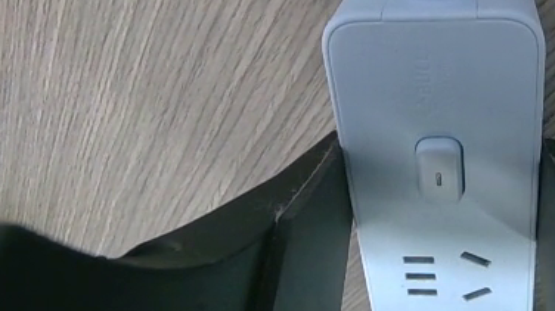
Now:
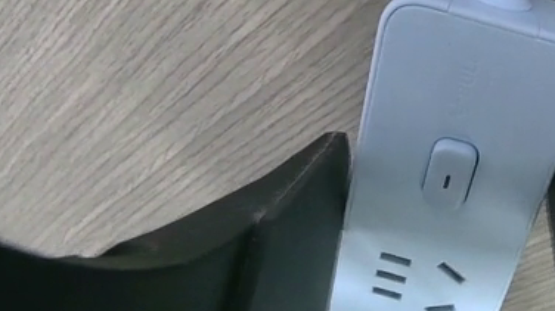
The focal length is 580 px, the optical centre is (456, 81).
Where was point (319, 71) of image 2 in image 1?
[316, 87]
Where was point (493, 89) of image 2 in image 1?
[438, 72]
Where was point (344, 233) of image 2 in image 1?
[354, 237]
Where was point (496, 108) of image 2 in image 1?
[448, 90]
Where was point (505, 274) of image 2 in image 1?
[514, 251]
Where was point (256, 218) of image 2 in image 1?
on the gripper
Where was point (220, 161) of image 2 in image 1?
hidden
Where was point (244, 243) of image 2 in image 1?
on the gripper
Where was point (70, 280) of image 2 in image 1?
on the gripper
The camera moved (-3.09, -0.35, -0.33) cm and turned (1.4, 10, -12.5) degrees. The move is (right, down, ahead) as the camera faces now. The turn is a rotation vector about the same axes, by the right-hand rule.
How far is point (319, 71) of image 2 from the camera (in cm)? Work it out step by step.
In image 1: (316, 87)
Lens distortion: small
With the camera's turn undone = (316, 87) rotated by (-1.4, -10, 12.5) degrees = (204, 58)
Disparity in x = 204 - 319 = -115 px
Pixels from centre = 204 - 456 = -252 px
Depth = (focal length * move right - pixels from centre * move ahead) / disparity = (580 * (-3.09) - (-252) * (-0.33)) / (-115) = (-1792.2 - 83.16) / (-115) = -1875.36 / (-115) = 16.3 cm
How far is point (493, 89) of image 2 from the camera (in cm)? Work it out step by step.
In image 1: (438, 72)
Lens distortion: small
With the camera's turn undone = (438, 72) rotated by (-1.4, -10, 12.5) degrees = (337, 71)
Disparity in x = 337 - 493 = -156 px
Pixels from centre = 337 - 456 = -119 px
Depth = (focal length * move right - pixels from centre * move ahead) / disparity = (580 * (-3.09) - (-119) * (-0.33)) / (-156) = (-1792.2 - 39.27) / (-156) = -1831.47 / (-156) = 11.7 cm
